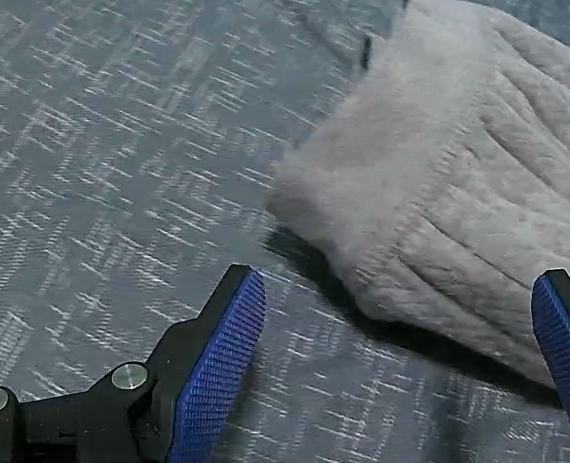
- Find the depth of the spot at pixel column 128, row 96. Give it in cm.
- Around 20.1 centimeters.
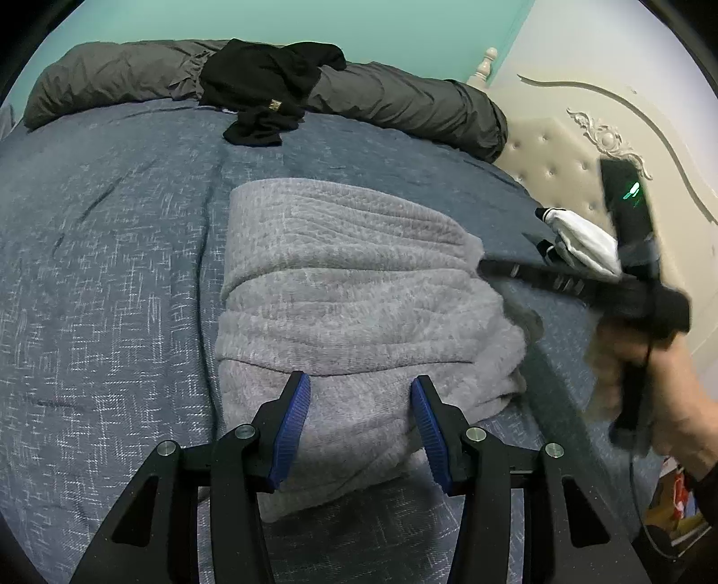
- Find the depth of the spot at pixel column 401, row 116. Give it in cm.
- Around 72.3 centimeters.
